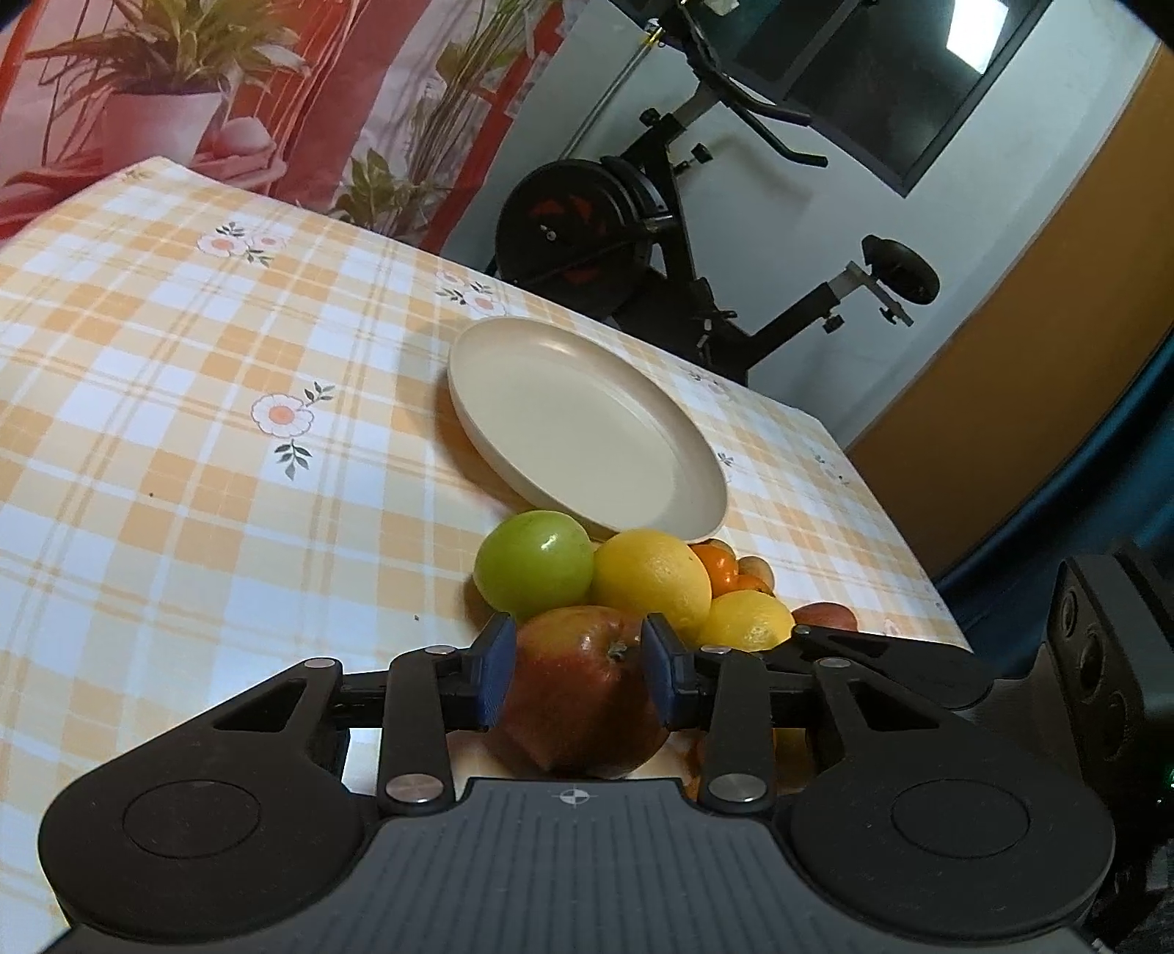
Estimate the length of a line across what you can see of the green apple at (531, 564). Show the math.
Real size ≈ 4.9 cm
Edge pixels: (475, 583), (593, 545)
Size in the image = sqrt((593 - 475)^2 + (583 - 545)^2) = 124 px
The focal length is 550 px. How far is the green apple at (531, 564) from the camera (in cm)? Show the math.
Depth = focal length * real size / size in the image = 550 * 4.9 / 124 = 21.7 cm
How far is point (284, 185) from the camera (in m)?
0.552
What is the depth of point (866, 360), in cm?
134.2
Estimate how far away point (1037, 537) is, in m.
0.739
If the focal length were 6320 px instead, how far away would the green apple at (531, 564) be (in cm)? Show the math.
Depth = focal length * real size / size in the image = 6320 * 4.9 / 124 = 249.7 cm
